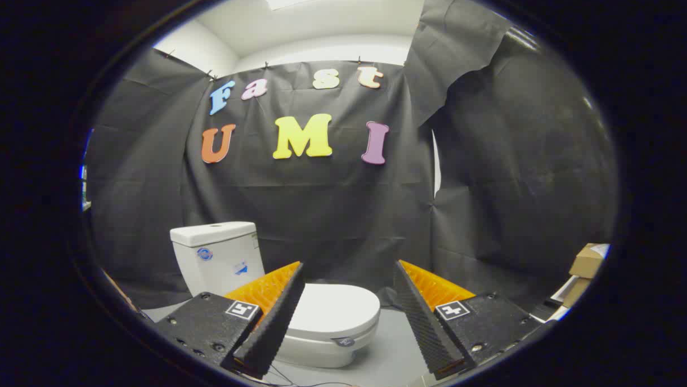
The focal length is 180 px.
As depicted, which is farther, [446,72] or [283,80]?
[283,80]

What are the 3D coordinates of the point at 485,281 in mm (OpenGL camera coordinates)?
(574, -419, -471)

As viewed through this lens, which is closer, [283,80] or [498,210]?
[498,210]

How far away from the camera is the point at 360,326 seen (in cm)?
38.9

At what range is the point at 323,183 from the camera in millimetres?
1147

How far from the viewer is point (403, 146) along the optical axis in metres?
1.123

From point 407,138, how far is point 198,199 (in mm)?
1604

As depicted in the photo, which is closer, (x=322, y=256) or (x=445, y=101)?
(x=445, y=101)

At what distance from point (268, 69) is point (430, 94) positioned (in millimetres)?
1402

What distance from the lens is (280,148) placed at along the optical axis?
112.8cm

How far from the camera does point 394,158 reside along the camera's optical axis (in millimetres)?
1151

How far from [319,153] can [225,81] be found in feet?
4.463

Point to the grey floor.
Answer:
[390,354]

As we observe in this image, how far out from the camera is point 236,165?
111.5cm

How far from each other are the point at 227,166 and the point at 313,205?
0.728 meters

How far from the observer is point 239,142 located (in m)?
1.115

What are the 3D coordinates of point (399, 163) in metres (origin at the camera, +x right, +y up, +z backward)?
(0.364, 0.225, -1.137)

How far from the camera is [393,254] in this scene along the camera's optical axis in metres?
1.138

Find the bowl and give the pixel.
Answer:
(325,354)
